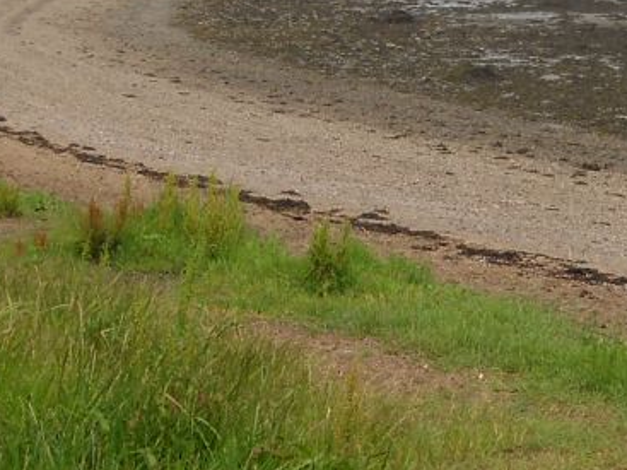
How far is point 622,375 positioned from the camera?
9267 millimetres

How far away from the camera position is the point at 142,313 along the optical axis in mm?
6197

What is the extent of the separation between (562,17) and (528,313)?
3383 cm

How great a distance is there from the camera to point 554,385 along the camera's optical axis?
361 inches

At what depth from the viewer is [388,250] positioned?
14.2m

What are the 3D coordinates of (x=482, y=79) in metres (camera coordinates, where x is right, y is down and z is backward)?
(3.53, -3.24, -29.83)

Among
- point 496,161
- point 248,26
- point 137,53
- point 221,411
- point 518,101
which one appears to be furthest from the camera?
point 248,26

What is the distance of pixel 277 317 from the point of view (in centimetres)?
1048

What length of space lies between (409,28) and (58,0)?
48.4 feet

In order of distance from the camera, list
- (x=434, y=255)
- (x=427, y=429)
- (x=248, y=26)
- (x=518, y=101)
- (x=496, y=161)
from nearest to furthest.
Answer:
(x=427, y=429) → (x=434, y=255) → (x=496, y=161) → (x=518, y=101) → (x=248, y=26)

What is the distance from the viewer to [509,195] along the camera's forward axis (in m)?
18.3

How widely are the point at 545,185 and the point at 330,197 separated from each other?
10.2ft

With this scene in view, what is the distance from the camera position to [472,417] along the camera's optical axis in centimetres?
737

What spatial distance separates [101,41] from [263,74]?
7949mm

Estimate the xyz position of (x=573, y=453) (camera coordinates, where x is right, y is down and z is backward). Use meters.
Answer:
(1.36, 1.14, -7.54)

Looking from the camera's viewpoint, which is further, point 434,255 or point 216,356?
point 434,255

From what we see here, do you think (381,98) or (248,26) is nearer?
(381,98)

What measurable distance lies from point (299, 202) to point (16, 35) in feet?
75.5

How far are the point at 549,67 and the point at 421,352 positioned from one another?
22629mm

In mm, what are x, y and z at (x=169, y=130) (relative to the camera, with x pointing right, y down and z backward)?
(-2316, -1694, -23512)

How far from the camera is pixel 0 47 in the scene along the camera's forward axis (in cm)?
3565

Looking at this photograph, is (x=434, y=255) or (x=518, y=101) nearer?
(x=434, y=255)

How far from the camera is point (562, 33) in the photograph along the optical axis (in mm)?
38986
